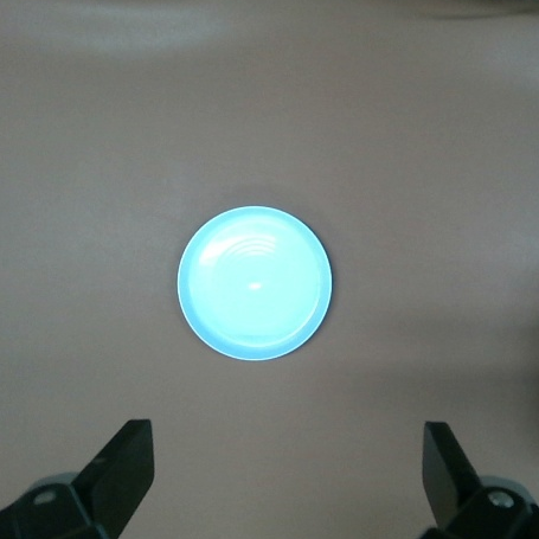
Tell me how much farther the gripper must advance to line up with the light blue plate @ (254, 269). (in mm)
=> 405 mm
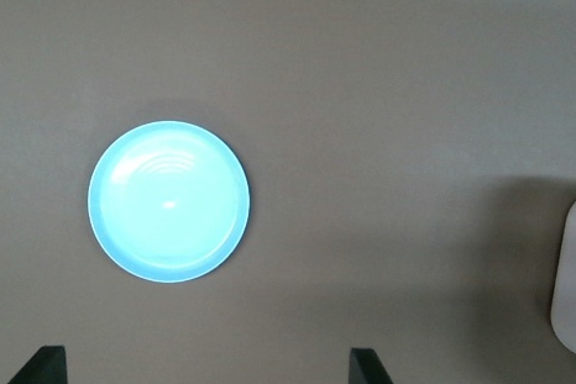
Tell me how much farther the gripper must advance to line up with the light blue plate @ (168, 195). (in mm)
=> 402 mm
